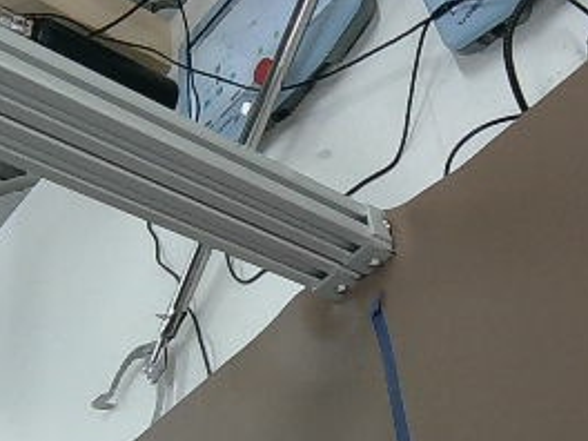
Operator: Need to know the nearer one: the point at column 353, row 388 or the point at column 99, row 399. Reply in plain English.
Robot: The point at column 353, row 388.
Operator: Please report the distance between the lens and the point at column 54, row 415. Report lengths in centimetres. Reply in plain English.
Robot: Close to 125.1 cm.
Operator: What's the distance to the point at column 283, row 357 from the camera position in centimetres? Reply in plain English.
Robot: 72.6 cm.
